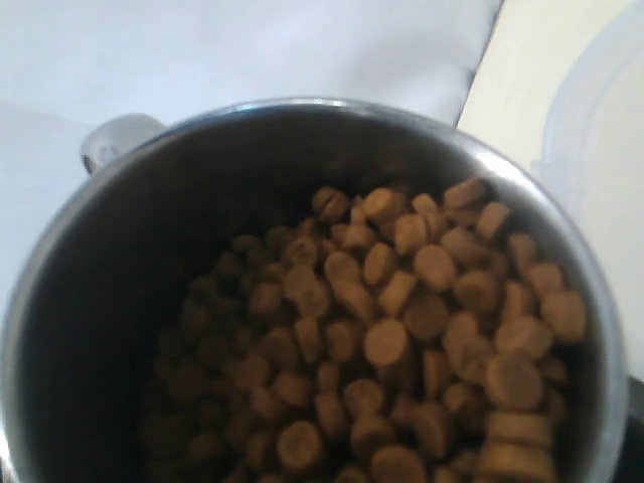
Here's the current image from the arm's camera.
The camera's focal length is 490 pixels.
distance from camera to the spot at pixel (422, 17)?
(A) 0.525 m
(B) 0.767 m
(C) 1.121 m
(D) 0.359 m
D
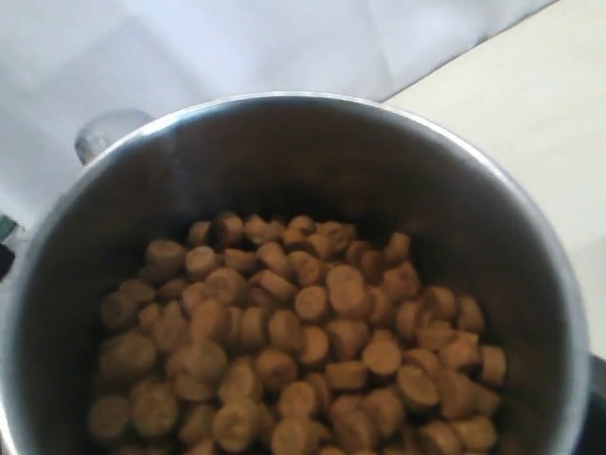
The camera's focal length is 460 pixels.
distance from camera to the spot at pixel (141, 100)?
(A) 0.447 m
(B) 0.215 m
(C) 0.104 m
A
